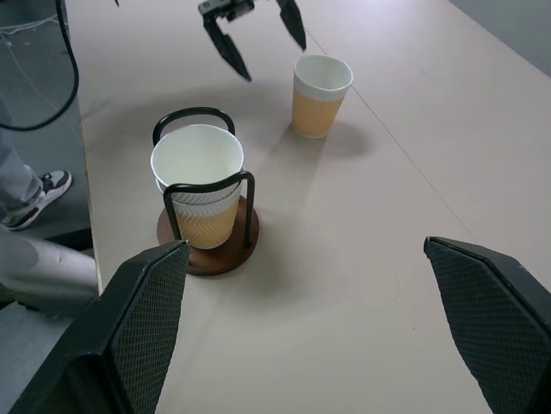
how far between the nested cups located at (207, 222) and point (58, 266)
(Unit: centimetres) A rough figure will do. Just the number. Answer: 30
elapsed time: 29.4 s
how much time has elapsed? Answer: 29.4 s
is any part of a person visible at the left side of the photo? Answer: yes, a leg and shoe
Depth reading at point (114, 282) (centimetres)? A rough figure will do. Just the number. Answer: 7
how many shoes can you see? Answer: just one
What distance separates point (353, 280) from the camera (centimetres)? A rough figure will do. Just the number. Answer: 35
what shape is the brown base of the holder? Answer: it's a round, flat disc.
I'd like the distance from the camera to the nested cups located at (207, 222). (Unit: centimetres) A rough figure will do. Just the number. Answer: 29
